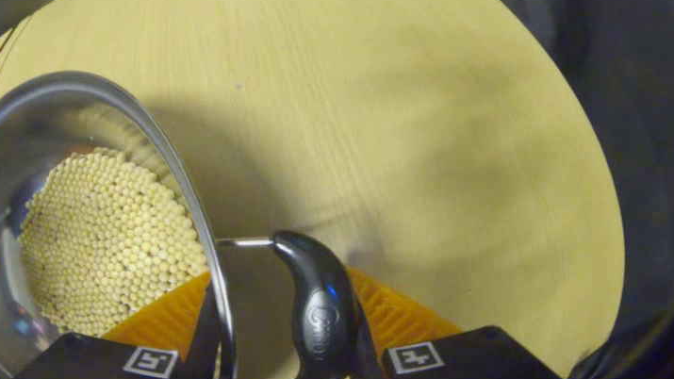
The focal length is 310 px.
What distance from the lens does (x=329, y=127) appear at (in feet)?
0.633

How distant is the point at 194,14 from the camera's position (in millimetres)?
218

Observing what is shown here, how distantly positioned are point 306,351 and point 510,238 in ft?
0.503

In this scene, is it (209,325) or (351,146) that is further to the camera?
(351,146)

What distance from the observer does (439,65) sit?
8.22 inches

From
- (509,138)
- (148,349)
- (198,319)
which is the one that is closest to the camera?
(148,349)

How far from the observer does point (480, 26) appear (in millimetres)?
223

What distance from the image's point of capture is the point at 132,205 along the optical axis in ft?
0.550

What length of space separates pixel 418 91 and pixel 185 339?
21.2 centimetres

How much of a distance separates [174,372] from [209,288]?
56 mm

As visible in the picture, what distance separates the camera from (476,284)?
0.172m

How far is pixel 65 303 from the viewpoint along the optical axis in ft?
0.477

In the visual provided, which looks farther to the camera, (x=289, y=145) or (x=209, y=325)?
(x=289, y=145)

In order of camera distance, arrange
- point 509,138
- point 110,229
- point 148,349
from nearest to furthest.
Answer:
point 148,349
point 110,229
point 509,138

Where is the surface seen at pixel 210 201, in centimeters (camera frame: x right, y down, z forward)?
(-7.9, 1.0, 17.8)

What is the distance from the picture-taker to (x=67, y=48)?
209 mm

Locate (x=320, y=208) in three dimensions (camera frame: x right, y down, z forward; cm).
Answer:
(-0.9, 1.3, 18.0)

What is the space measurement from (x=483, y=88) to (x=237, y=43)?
20.3 centimetres

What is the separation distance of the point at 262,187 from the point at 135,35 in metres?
0.228

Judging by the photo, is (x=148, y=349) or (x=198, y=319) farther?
(x=198, y=319)

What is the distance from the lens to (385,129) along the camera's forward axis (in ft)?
0.636

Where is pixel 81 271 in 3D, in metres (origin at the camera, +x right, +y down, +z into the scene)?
(-0.179, 0.079, 0.156)

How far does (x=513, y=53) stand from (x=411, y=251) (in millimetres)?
216
